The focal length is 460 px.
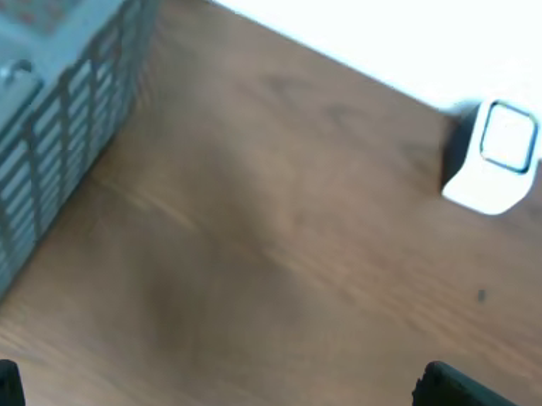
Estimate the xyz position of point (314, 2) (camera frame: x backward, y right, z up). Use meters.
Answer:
(-0.634, 0.055, 0.267)

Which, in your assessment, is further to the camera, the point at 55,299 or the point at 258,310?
the point at 258,310

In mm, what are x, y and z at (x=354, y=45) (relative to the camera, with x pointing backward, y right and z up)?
(-672, 113, 219)

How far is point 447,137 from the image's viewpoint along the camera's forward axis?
0.697 m

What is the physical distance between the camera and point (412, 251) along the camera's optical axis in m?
0.576

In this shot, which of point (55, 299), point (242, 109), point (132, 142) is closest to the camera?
point (55, 299)

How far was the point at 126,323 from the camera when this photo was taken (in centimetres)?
42.1

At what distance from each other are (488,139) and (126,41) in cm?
46.7

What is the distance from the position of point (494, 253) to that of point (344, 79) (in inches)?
12.14

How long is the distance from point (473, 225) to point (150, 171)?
0.418m

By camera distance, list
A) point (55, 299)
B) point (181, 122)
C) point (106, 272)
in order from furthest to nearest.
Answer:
point (181, 122)
point (106, 272)
point (55, 299)

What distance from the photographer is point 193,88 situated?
588 millimetres

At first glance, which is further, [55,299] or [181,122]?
[181,122]

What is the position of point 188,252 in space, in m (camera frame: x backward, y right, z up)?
(-0.477, -0.088, -0.052)

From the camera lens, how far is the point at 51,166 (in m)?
0.308

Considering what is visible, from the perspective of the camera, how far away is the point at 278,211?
539 millimetres

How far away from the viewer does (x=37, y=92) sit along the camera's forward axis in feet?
0.638

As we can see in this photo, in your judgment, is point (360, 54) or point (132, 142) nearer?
point (132, 142)

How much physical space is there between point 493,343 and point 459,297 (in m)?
0.061

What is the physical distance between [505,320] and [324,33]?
0.439 metres

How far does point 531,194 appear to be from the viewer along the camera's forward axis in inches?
27.33

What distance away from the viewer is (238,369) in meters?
0.436

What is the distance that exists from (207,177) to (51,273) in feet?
0.659
